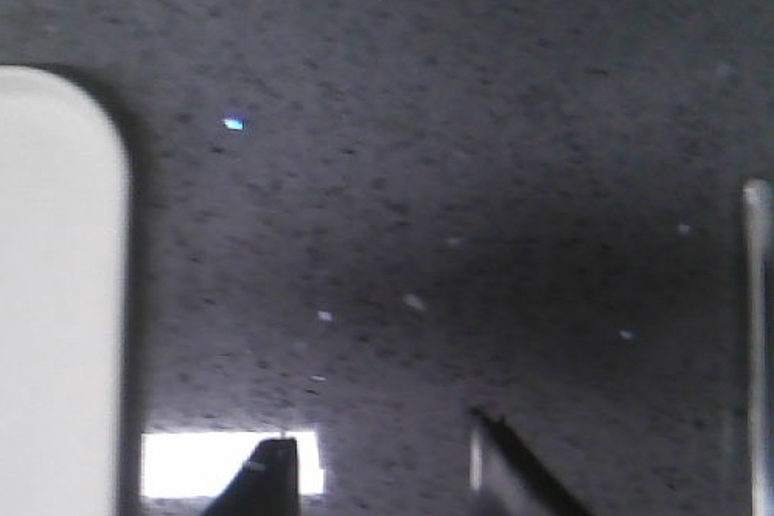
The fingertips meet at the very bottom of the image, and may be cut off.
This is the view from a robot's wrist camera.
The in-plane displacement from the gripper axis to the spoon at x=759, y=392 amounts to 12 cm to the right and 5 cm down.
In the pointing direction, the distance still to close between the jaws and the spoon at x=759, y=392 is 12 cm.
